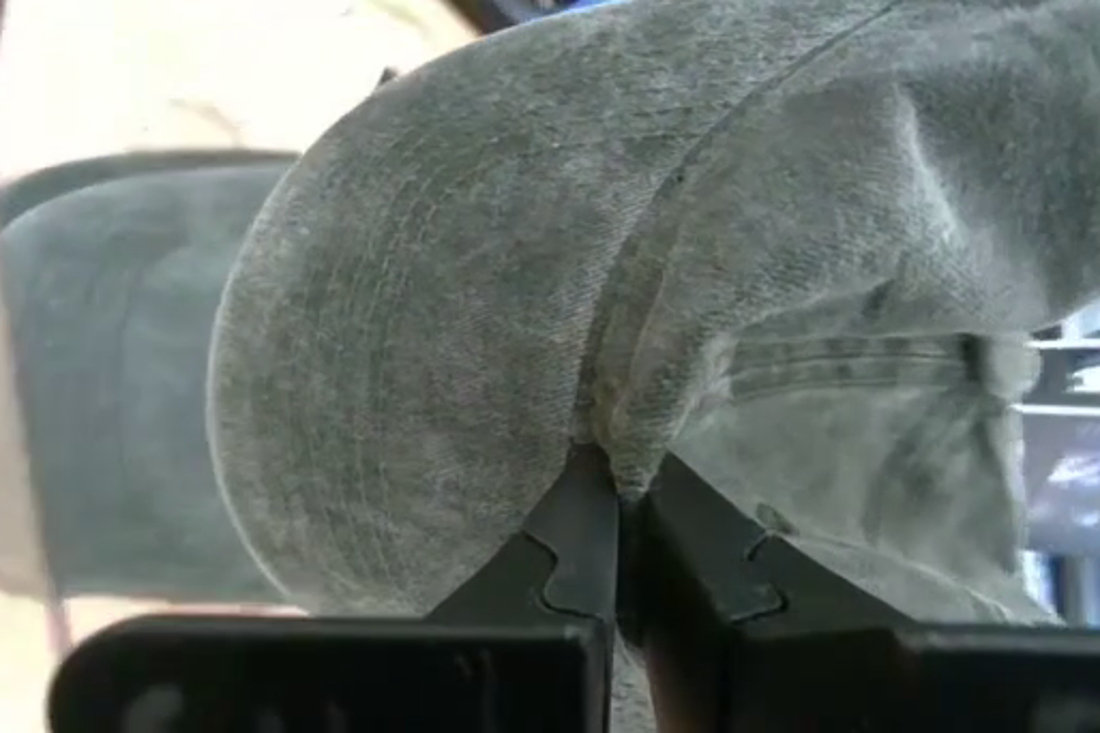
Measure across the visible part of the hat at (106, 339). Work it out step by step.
Actual span ≈ 13.9 cm
Opposite edges: (98, 594), (113, 167)
Span in pixels = sqrt((113 - 98)^2 + (594 - 167)^2) = 427 px
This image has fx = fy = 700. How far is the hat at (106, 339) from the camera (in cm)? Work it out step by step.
Distance from the camera = focal length * actual span / span in pixels = 700 * 13.9 / 427 = 22.8 cm
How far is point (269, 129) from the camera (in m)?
0.346
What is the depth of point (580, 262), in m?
0.109
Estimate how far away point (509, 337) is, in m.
0.114
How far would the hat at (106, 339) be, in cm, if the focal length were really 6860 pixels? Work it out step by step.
Distance from the camera = focal length * actual span / span in pixels = 6860 * 13.9 / 427 = 223.3 cm
